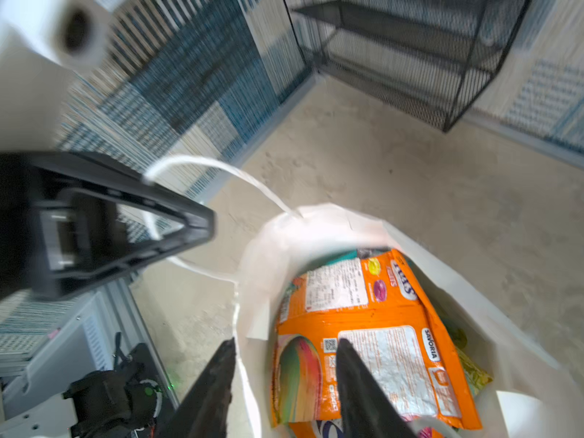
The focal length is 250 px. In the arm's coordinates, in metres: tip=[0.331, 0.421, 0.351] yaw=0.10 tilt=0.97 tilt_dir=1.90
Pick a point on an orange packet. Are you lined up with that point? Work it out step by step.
Orange packet: at (360, 300)
Where the gripper would land if lowered vertically: (349, 351)
Offset right in the image: about 0.029 m
Offset up in the image: about 0.039 m
Image right, in the arm's axes = (cos(yaw), sin(yaw)) = (cos(0.10), sin(0.10)) = (0.995, 0.100)
Image up, in the arm's axes = (-sin(yaw), cos(yaw)) = (-0.100, 0.995)
Move = offset right * image right + offset up * image up = 0.029 * (0.995, 0.100) + 0.039 * (-0.100, 0.995) = (0.025, 0.042) m
Target = tip + move = (0.331, 0.421) + (0.025, 0.042) = (0.356, 0.463) m
Distance to move = sqrt(0.025^2 + 0.042^2) = 0.049 m
Lined up (within 0.02 m)? 0.049 >= 0.02, so no
